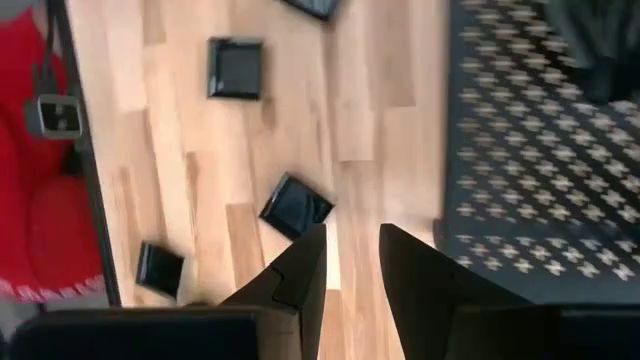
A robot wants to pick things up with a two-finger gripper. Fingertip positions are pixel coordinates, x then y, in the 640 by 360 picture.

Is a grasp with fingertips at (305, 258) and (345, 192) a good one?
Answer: No

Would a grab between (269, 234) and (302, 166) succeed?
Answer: Yes

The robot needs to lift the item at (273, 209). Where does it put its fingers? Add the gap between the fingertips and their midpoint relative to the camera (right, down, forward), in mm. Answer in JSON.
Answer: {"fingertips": [[272, 174], [312, 230]], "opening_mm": 75, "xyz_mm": [-37, 24, 355]}

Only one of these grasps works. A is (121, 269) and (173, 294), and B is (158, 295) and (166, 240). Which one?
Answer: B

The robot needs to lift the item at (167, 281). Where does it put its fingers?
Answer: [[134, 271], [187, 297]]

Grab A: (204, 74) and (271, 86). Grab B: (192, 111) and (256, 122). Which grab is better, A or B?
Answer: A

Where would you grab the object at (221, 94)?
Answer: [[220, 32], [255, 108]]

